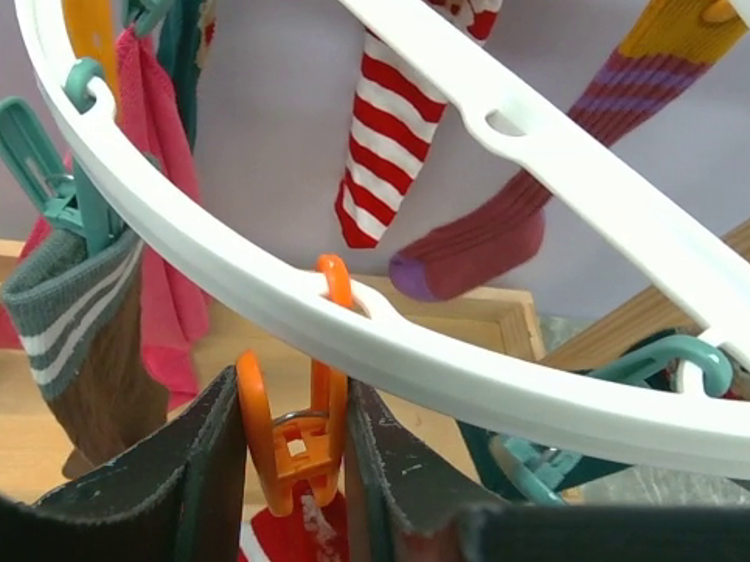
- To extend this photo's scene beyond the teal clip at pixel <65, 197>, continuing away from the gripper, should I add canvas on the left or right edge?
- left
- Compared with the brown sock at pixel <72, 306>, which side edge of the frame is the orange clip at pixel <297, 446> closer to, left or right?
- right
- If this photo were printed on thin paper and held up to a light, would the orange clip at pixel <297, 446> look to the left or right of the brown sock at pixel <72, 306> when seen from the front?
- right
